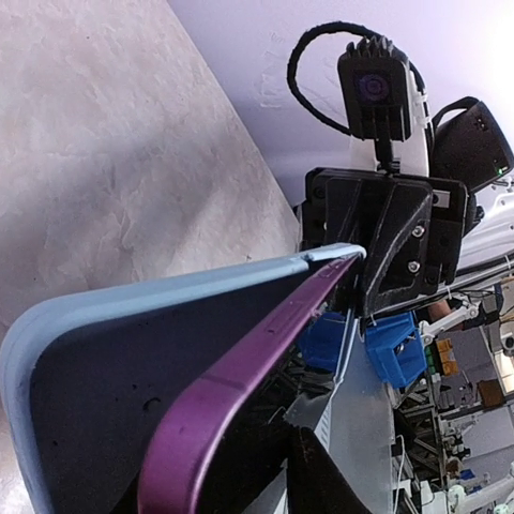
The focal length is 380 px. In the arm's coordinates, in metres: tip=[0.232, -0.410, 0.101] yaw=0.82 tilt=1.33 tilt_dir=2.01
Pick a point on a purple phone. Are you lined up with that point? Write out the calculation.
Purple phone: pixel (199, 422)
Spot straight below the gripper: (51, 455)
Gap right in the image ≈ -0.044 m (measured in the arm's xy plane; from this camera angle, the point appears right of the landing spot)
Gap up in the image ≈ -0.006 m (measured in the arm's xy plane; from this camera angle, the point appears above the landing spot)
Image right, in the arm's axes = (cos(yaw), sin(yaw)) = (cos(0.82), sin(0.82)) = (0.682, 0.731)
Image up, in the arm's axes = (-sin(yaw), cos(yaw)) = (-0.731, 0.682)
Move = gap right × image right + gap up × image up = -0.044 × (0.682, 0.731) + (-0.006) × (-0.731, 0.682) = (-0.026, -0.036) m
Target = tip + move = (0.232, -0.410) + (-0.026, -0.036) = (0.206, -0.446) m
Distance to move = √((-0.026)² + (-0.036)²) = 0.044 m
Lined up (within 0.02 m)? 0.044 ≥ 0.02, so no
